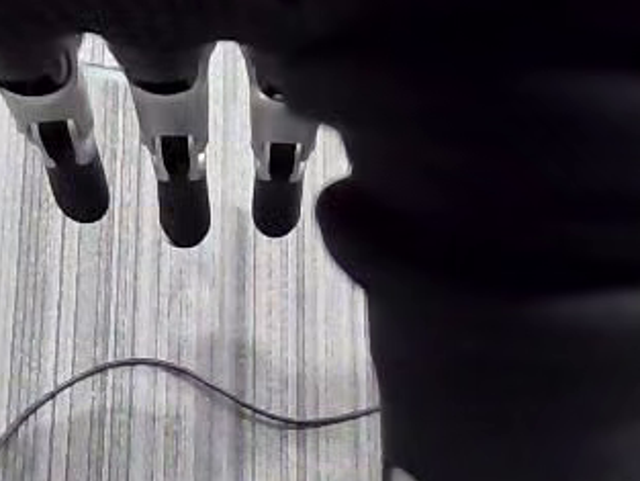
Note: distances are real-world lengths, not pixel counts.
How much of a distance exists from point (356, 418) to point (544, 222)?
2.217 ft

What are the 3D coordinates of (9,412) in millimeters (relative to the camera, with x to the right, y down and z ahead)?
(-293, 161, 544)

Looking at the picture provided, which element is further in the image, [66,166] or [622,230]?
[66,166]

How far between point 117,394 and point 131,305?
0.092 meters

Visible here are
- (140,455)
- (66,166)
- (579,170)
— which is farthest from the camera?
(140,455)

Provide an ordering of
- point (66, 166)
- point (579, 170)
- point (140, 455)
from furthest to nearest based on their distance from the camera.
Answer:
point (140, 455), point (66, 166), point (579, 170)

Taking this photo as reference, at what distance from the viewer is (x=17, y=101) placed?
5.57 inches

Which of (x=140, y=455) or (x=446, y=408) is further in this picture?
(x=140, y=455)

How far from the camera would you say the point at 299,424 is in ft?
2.171

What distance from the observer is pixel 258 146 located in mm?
163

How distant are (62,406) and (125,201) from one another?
0.729 feet

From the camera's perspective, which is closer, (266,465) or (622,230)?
(622,230)

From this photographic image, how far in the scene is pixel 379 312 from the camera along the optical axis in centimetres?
5.7

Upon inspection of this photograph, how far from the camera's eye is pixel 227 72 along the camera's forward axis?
2.448ft

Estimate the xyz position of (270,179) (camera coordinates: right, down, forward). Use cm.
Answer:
(-1.4, -1.6, 17.2)

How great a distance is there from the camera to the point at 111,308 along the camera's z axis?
612 mm

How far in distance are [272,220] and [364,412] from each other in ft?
1.804

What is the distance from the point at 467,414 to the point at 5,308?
0.607 meters

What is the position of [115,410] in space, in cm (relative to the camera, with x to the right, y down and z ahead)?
(-20.3, 16.8, 58.4)

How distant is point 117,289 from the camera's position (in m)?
0.619

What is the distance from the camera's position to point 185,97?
0.529ft

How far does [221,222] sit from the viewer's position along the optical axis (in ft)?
2.260

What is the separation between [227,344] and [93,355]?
14.2cm
